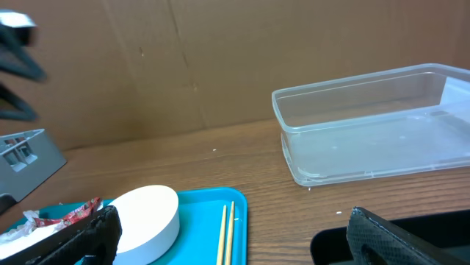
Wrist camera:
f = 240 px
[request] What is the projected distance from the fingertips to the chopstick located at column 224, row 212 along the approach direction?
A. 199 mm B. 110 mm
[reply] A
[request] How far across, left or right, is the chopstick located at column 224, row 212 from the jaws?
[reply] 14 mm to the left
